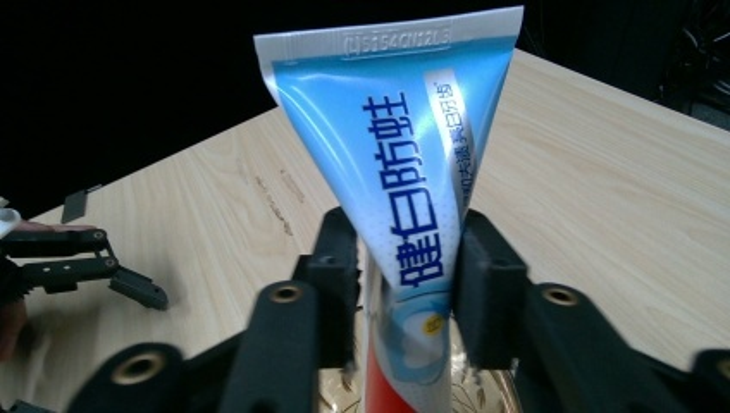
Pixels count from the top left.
Input: How far away from the viewer does the blue-and-white plastic toothpaste tube at pixel (405, 162) sit?
Output: roughly 3.2 inches
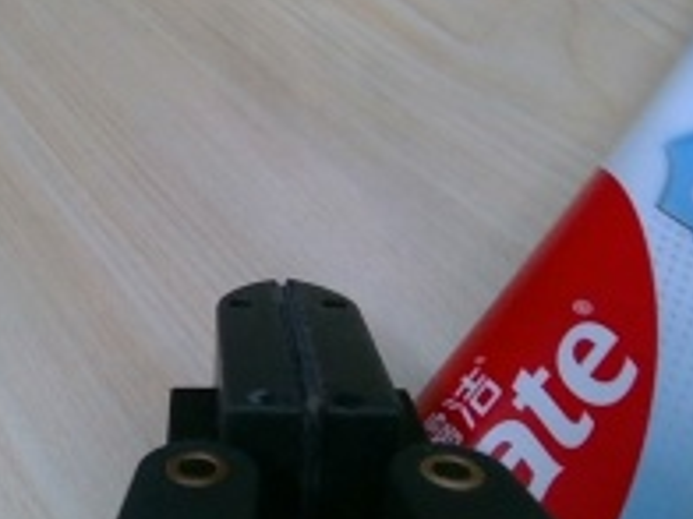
Input: How far away from the viewer does point (581, 298) sit?
Output: roughly 4.8 inches
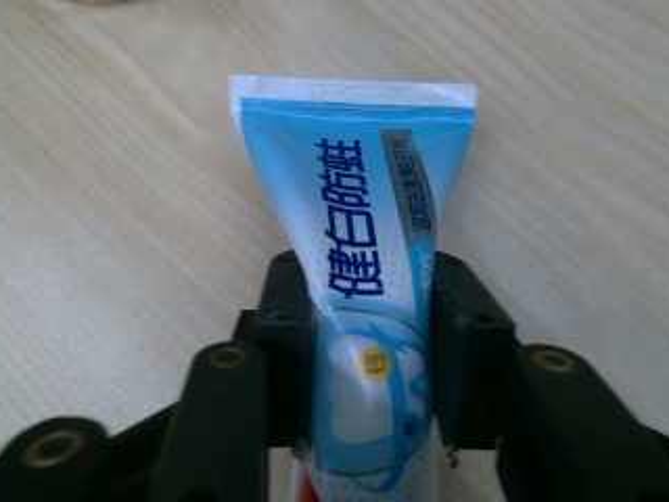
Input: How far away from the viewer does the blue-and-white toothpaste tube at pixel (358, 220) sit?
Output: roughly 3.3 inches
